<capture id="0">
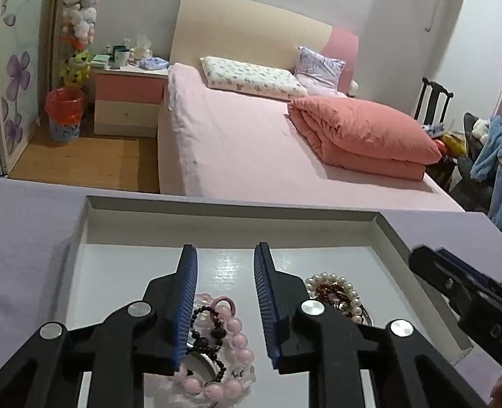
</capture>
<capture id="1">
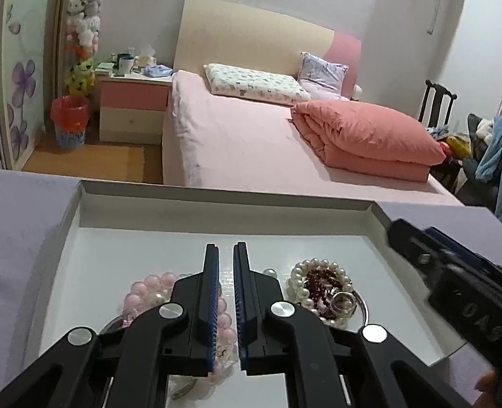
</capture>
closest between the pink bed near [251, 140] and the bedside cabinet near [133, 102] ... pink bed
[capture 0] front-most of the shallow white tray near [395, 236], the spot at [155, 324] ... spot at [155, 324]
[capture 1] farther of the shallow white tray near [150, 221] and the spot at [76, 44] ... spot at [76, 44]
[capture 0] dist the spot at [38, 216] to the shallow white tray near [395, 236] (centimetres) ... 38.7
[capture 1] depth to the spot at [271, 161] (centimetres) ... 113.7
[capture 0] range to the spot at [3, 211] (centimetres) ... 21.6
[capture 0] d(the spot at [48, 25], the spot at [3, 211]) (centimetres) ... 192.8
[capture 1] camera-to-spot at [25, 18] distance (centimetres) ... 95.7
